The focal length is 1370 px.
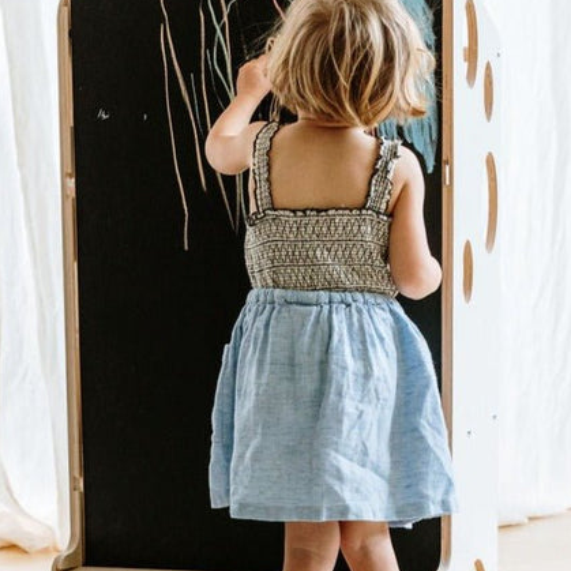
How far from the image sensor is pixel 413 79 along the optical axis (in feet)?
5.26

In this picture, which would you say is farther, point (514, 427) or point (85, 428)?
point (514, 427)

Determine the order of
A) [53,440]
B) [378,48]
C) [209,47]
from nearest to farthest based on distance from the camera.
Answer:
1. [378,48]
2. [209,47]
3. [53,440]

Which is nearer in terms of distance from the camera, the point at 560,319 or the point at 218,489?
the point at 218,489

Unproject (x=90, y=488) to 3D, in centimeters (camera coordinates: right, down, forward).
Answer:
(-27, 28, 192)

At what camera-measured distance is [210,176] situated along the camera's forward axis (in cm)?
184

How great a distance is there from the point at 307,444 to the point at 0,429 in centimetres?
117

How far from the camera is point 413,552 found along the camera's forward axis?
1852 millimetres

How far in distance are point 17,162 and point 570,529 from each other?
4.09 ft

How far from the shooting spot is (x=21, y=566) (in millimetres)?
2449

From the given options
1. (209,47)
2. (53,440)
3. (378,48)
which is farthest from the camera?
(53,440)

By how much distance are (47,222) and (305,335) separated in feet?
3.54

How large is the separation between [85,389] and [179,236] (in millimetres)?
254

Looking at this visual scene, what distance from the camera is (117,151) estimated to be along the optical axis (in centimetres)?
187

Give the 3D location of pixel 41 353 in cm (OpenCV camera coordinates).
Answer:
(-45, 13, 255)

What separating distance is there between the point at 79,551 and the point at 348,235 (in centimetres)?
66

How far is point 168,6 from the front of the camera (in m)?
1.83

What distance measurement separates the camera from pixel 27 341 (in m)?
2.57

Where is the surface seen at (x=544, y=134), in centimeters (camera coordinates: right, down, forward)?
(50, -29, 268)

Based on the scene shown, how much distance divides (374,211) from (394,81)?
0.15 metres

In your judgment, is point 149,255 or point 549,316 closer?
point 149,255

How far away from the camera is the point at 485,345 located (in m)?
2.06

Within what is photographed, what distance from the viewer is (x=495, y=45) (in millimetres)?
2131
